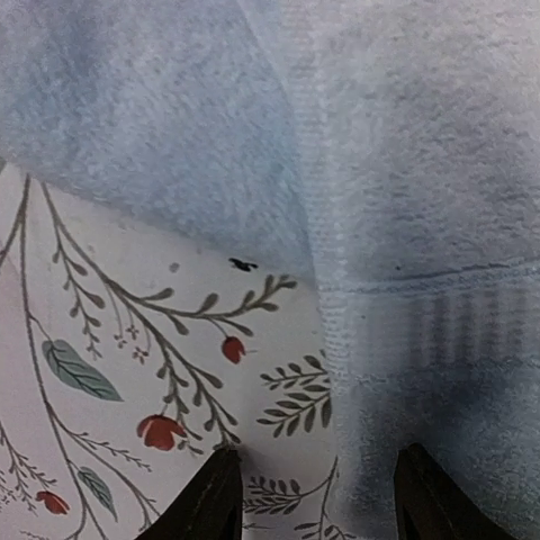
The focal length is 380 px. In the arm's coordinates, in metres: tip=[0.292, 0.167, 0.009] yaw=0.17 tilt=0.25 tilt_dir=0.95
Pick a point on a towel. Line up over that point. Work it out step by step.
Towel: at (452, 163)
Spot straight below the gripper: (315, 452)
Offset right in the image ≈ 0.026 m
Offset up in the image ≈ 0.076 m
Image right, in the arm's axes = (cos(yaw), sin(yaw)) = (cos(0.17), sin(0.17)) = (0.986, 0.169)
Image up, in the arm's axes = (-sin(yaw), cos(yaw)) = (-0.169, 0.986)
Move = offset right * image right + offset up * image up = 0.026 * (0.986, 0.169) + 0.076 * (-0.169, 0.986) = (0.013, 0.079) m
Goal = tip + move = (0.292, 0.167) + (0.013, 0.079) = (0.305, 0.246) m
Distance to move = sqrt(0.013^2 + 0.079^2) = 0.080 m
Lined up before the move (within 0.02 m)? 0.080 >= 0.02, so no
